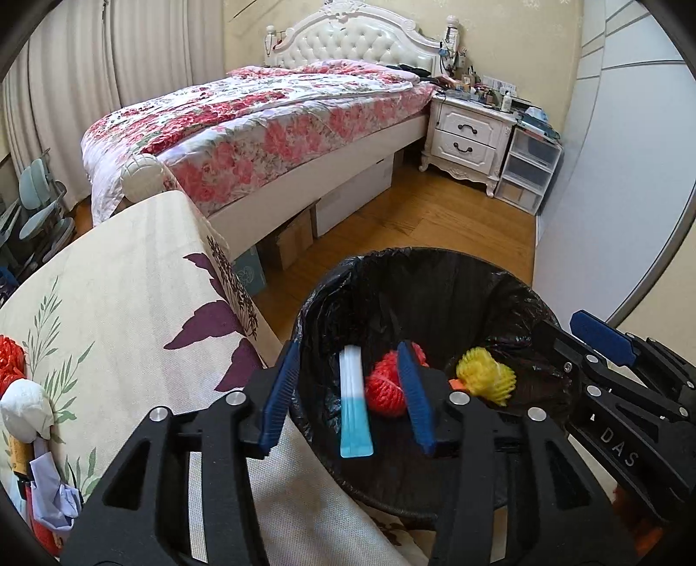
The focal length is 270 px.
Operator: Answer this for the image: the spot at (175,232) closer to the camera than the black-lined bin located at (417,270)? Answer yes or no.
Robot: Yes.
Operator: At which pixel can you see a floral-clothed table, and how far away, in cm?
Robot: (130,278), 16 centimeters
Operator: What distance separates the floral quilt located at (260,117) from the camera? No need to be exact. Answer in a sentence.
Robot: Judging by eye, the floral quilt located at (260,117) is 58 centimeters from the camera.
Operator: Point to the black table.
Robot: I don't see the black table anywhere in the frame.
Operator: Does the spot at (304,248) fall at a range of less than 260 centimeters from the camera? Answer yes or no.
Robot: Yes.
